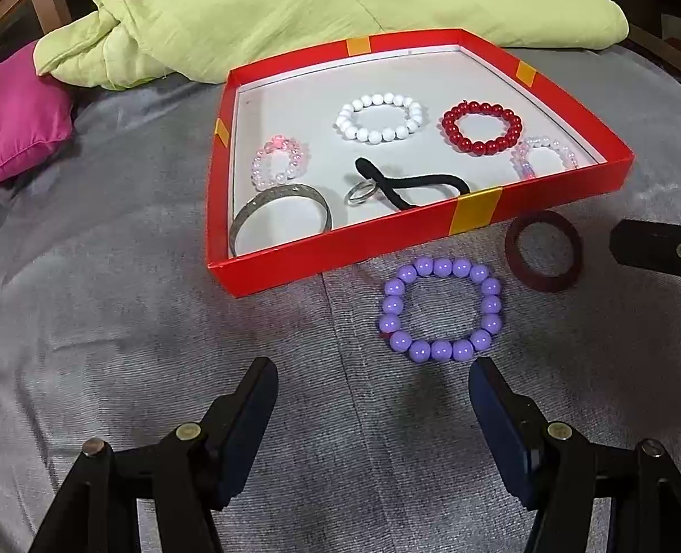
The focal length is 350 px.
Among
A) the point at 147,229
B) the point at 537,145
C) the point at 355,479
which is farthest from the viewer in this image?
the point at 147,229

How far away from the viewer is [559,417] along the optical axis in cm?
11.9

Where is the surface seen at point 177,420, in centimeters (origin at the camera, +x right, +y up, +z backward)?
(-8.2, -7.0, -14.7)

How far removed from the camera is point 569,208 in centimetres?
17.7

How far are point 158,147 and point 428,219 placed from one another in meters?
0.29

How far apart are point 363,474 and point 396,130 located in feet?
0.69

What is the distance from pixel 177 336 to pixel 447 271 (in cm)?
14.6

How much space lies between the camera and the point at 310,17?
31.6 cm

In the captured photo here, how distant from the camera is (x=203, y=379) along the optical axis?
0.518ft

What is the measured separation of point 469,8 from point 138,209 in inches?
16.62

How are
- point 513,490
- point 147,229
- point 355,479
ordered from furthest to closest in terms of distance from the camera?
point 147,229, point 355,479, point 513,490

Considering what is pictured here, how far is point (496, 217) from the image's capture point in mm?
174

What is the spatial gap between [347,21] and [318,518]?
1.460ft

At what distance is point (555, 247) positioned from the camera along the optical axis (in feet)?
0.54

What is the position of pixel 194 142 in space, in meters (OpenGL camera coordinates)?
(-0.141, 0.126, -0.291)

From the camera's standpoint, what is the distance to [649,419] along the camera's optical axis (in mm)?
105

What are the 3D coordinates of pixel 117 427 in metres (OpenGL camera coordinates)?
(-0.123, -0.081, -0.147)

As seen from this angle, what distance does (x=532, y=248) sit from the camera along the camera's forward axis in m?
0.17

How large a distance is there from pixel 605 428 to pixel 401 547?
104 mm

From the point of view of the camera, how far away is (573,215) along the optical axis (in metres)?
0.17

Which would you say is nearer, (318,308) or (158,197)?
(318,308)

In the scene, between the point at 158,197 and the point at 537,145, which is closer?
the point at 537,145
